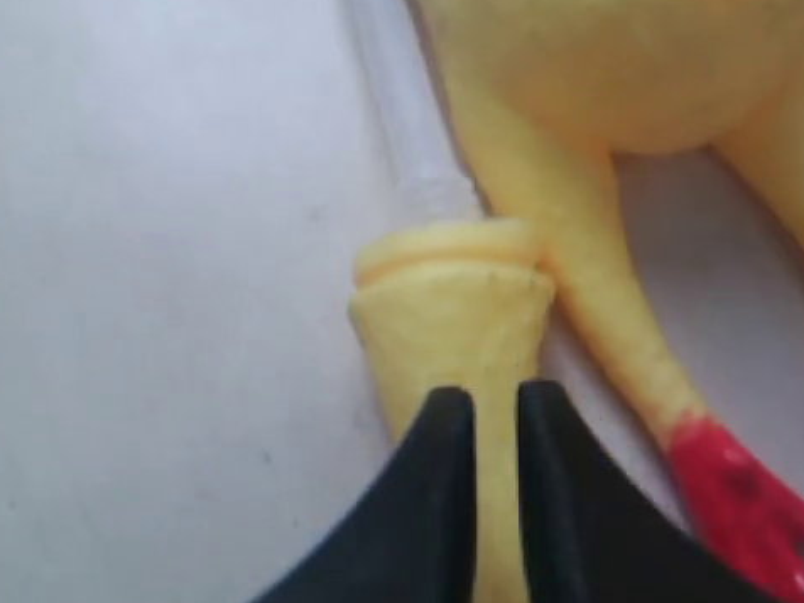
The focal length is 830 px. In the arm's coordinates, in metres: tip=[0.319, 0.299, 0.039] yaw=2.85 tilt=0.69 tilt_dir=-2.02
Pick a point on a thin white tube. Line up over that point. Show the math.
Thin white tube: pixel (394, 73)
Spot straight below the gripper: (481, 462)
Offset right in the picture ≈ -0.017 m
Offset up in the picture ≈ 0.092 m
Picture right, in the arm's axes = (cos(yaw), sin(yaw)) = (cos(2.85), sin(2.85)) = (-0.958, 0.287)
Picture up, in the arm's axes = (-sin(yaw), cos(yaw)) = (-0.287, -0.958)
Move = offset right · picture right + offset up · picture up = -0.017 · (-0.958, 0.287) + 0.092 · (-0.287, -0.958) = (-0.010, -0.093) m
Target = tip + move = (0.319, 0.299) + (-0.010, -0.093) = (0.309, 0.206) m
Length of the move = √((-0.010)² + (-0.093)²) = 0.094 m
Lined up before the move (within 0.02 m)? 0.094 ≥ 0.02, so no
